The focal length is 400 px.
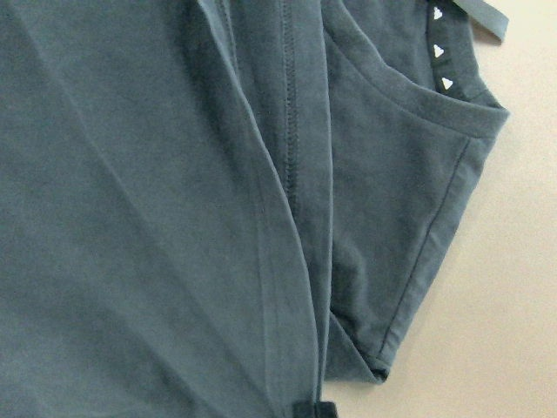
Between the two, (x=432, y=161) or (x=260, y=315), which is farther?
(x=432, y=161)

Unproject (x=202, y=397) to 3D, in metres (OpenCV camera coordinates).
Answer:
(-0.035, 0.087, 0.185)

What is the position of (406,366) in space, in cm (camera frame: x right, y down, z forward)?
(6.7, 8.4, 21.2)

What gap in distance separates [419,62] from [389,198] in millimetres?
77

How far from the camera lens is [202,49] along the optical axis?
0.637ft

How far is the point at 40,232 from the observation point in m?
0.189

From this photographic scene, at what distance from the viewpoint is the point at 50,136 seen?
0.630ft

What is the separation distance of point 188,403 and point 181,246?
74 millimetres

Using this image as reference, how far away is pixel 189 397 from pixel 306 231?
0.095 meters

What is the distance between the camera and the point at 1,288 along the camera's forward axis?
18.4cm

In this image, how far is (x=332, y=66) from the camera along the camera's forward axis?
215 millimetres

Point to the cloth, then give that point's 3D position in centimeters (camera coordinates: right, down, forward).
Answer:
(131, 219), at (-7.0, 0.5, 19.1)

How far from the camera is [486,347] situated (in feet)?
0.712

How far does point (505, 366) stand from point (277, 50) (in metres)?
0.205

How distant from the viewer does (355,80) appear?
216 millimetres

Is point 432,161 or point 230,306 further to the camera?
point 432,161

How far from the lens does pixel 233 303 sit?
18.1cm
